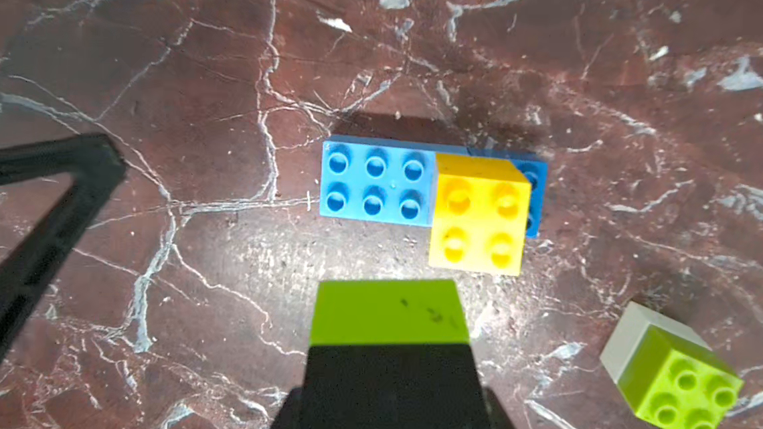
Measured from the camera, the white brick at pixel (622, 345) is 21.1 cm away.
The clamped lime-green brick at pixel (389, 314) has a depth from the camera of 9.5 cm.
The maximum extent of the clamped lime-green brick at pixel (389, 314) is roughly 3.2 cm.
